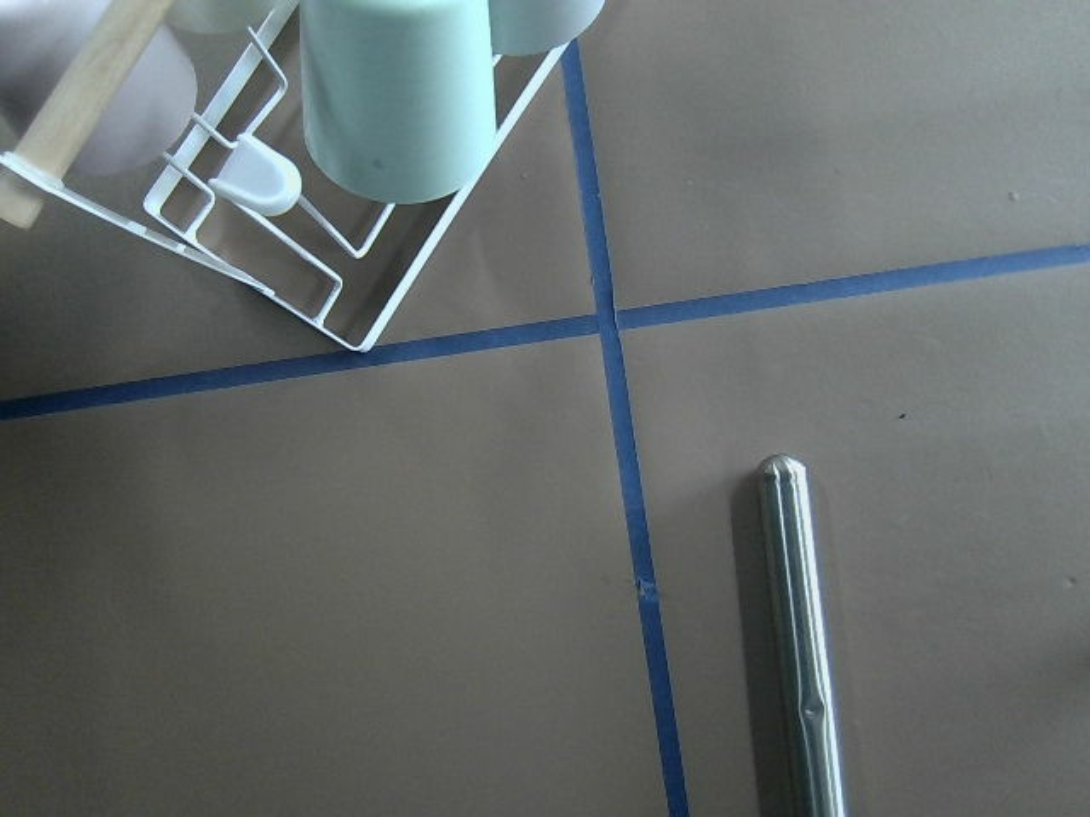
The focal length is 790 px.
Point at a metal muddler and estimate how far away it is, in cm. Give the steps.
Location: (804, 647)
Edge pixels: (779, 639), (826, 633)
Size in the image = sqrt((826 - 779)^2 + (639 - 633)^2) = 47 px
True size: about 2.2 cm
Distance = focal length * true size / size in the image = 790 * 2.2 / 47 = 37.0 cm
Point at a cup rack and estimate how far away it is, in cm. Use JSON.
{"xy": [259, 177], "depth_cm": 24.0}
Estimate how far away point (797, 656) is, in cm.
37.3
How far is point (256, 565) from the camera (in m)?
0.396
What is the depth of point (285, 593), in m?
0.395
